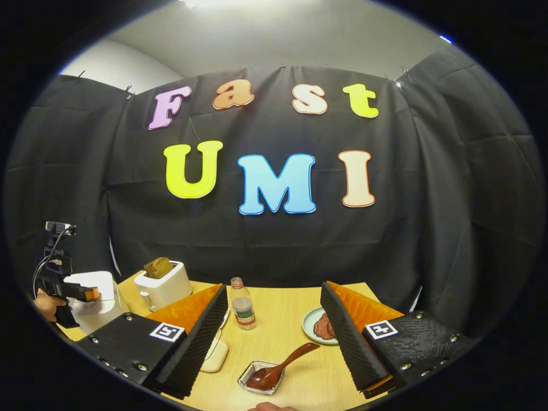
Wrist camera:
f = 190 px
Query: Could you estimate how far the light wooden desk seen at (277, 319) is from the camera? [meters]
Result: 0.497
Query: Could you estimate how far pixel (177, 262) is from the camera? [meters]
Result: 0.608
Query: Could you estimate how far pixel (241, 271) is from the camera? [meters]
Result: 0.816
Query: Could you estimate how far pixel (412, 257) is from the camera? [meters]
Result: 0.681
